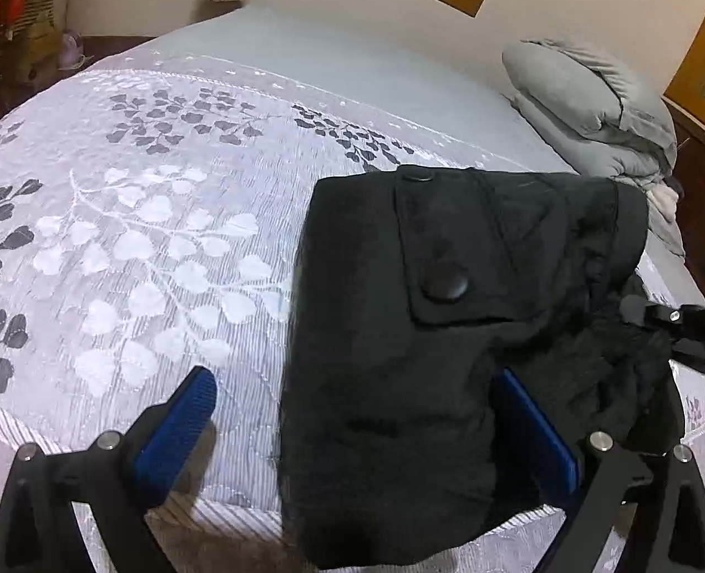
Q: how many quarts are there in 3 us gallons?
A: there are 12 quarts in 3 us gallons.
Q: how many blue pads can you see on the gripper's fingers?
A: there are two blue pads.
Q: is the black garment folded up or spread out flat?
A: folded up
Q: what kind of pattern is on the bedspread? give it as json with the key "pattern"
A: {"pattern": "leafy branches"}
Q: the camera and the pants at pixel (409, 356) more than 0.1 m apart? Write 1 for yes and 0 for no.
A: 1
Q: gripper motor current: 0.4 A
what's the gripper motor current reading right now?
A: 0.4 A
